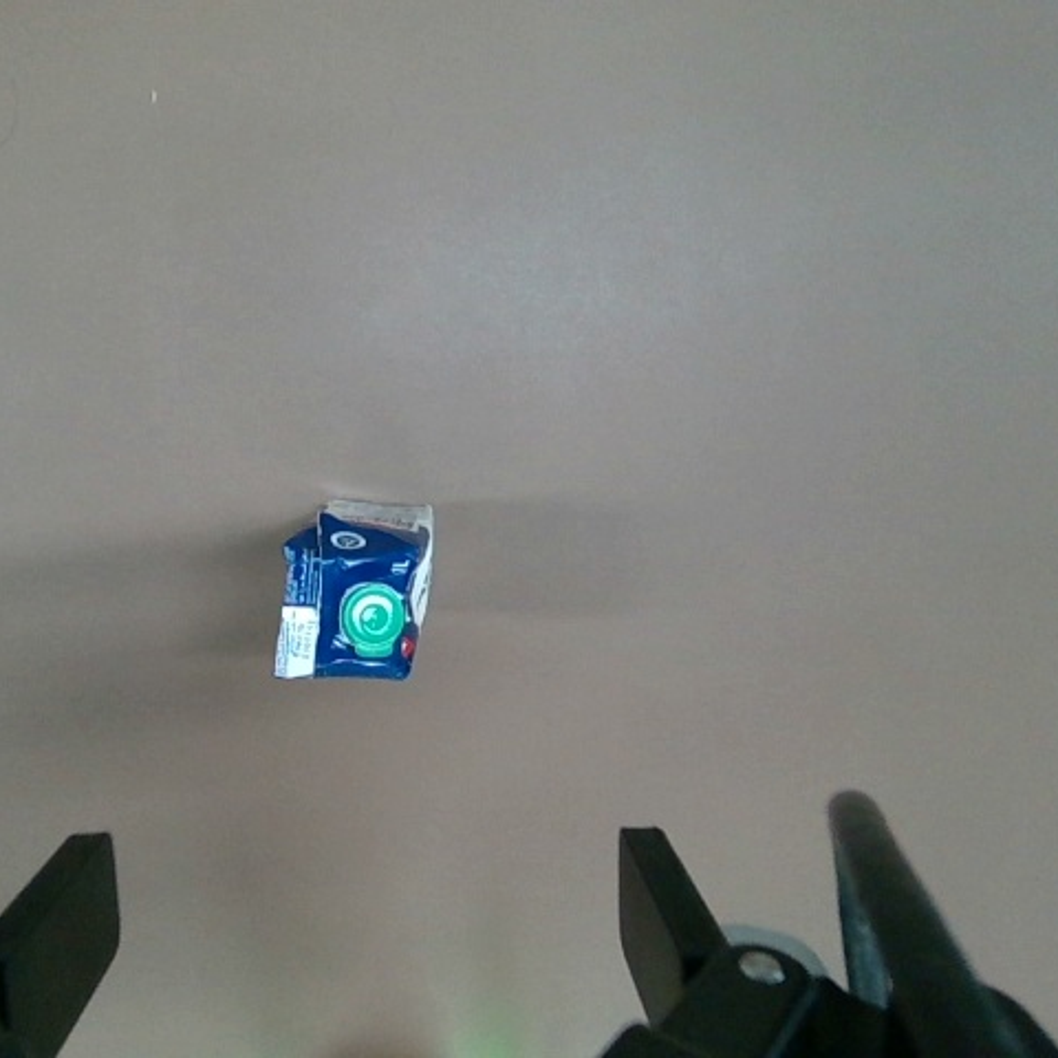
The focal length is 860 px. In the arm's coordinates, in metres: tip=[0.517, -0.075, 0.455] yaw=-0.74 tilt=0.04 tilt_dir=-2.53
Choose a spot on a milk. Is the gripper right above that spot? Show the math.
Milk: pixel (355, 596)
Where the gripper would land: (401, 568)
Gap right in the image ≈ -0.023 m
Gap up in the image ≈ -0.012 m
Image right, in the arm's axes = (cos(yaw), sin(yaw)) = (cos(-0.74), sin(-0.74)) = (0.738, -0.674)
Image up, in the arm's axes = (-sin(yaw), cos(yaw)) = (0.674, 0.738)
Move = gap right × image right + gap up × image up = -0.023 × (0.738, -0.674) + (-0.012) × (0.674, 0.738) = (-0.025, 0.007) m
Goal = tip + move = (0.517, -0.075) + (-0.025, 0.007) = (0.492, -0.068) m
Length of the move = √((-0.025)² + 0.007²) = 0.026 m
Lined up (within 0.02 m)? 0.026 ≥ 0.02, so no
